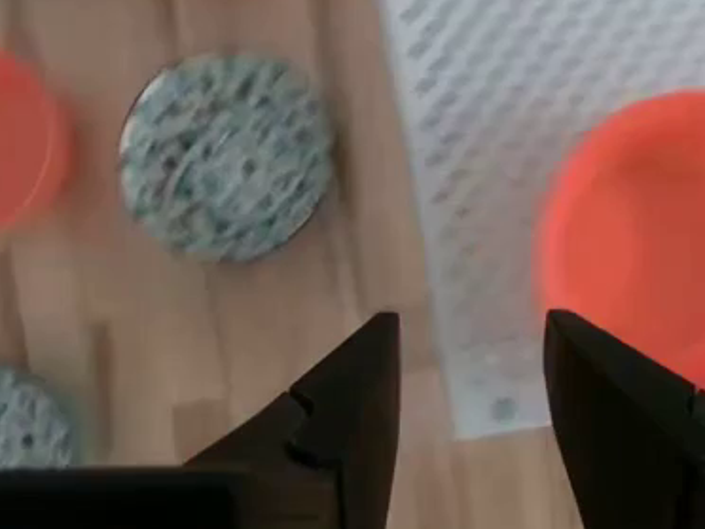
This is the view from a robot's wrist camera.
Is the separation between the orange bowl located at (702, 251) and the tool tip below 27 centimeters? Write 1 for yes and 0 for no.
1

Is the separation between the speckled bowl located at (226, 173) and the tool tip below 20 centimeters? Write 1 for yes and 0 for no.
0

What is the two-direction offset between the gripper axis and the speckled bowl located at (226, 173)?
left: 13.6 centimeters, down: 4.9 centimeters

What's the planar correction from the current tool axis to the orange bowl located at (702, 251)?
right: 10.6 centimeters, down: 4.2 centimeters

